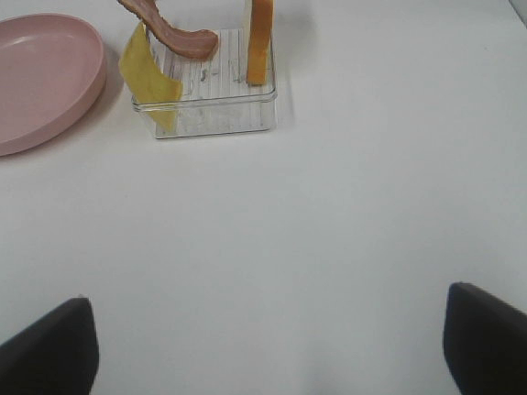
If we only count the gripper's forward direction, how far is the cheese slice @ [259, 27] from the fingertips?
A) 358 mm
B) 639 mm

A

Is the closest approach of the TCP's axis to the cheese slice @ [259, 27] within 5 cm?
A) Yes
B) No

B

